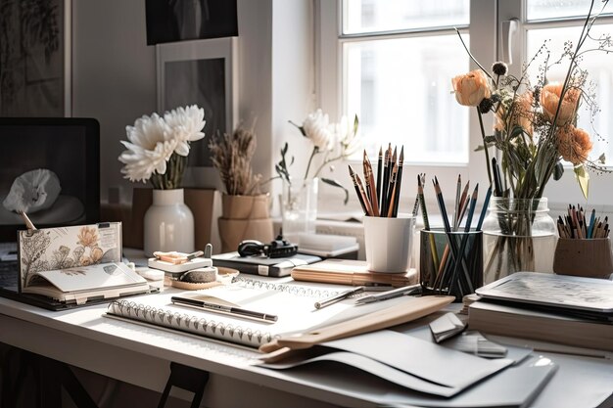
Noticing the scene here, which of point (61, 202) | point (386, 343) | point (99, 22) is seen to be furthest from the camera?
point (99, 22)

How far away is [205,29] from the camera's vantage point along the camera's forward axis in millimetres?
2184

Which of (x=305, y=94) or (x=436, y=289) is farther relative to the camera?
(x=305, y=94)

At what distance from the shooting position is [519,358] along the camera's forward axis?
106 centimetres

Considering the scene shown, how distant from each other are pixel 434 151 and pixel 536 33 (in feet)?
1.31

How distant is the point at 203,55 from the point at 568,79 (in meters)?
1.11

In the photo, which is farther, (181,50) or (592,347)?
(181,50)

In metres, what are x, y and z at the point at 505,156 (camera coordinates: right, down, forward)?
(0.38, -0.09, 1.50)

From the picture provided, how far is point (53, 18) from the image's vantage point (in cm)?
249

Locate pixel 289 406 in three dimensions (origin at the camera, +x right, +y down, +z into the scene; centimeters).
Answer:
(-2, 28, 106)

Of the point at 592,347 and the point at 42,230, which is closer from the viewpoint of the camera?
the point at 592,347

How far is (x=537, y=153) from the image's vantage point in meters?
1.46

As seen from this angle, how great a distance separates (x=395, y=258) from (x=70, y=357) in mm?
638

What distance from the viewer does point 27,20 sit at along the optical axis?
8.32 feet

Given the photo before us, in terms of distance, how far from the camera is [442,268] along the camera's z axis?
144 centimetres

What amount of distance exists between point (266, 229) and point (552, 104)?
84 centimetres

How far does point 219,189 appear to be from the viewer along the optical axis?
87.0 inches

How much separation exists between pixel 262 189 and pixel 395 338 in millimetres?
1078

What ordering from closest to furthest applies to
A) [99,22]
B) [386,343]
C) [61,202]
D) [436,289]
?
[386,343]
[436,289]
[61,202]
[99,22]

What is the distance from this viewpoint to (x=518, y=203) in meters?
1.44

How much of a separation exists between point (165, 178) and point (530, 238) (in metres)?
0.95

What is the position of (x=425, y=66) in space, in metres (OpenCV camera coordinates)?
(0.32, -0.37, 2.08)

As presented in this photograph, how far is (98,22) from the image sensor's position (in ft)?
8.00
